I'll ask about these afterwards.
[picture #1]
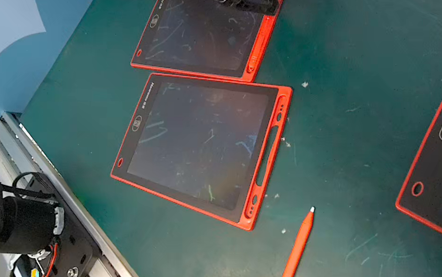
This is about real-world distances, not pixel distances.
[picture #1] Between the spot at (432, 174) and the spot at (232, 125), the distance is two hundred five millimetres.
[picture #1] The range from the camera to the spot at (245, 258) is three hundred four millimetres.
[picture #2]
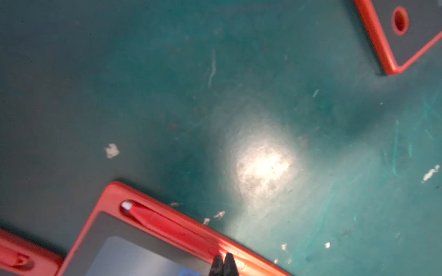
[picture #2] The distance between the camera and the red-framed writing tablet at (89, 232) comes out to eighty-six millimetres.
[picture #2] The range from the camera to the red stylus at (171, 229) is ninety-one millimetres.
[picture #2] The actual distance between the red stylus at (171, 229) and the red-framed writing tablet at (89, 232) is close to forty millimetres.
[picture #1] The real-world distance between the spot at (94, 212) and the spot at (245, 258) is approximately two hundred thirty-five millimetres.
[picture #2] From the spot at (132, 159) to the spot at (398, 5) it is one hundred thirty-nine millimetres.
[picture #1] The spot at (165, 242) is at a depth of three hundred sixty-three millimetres.
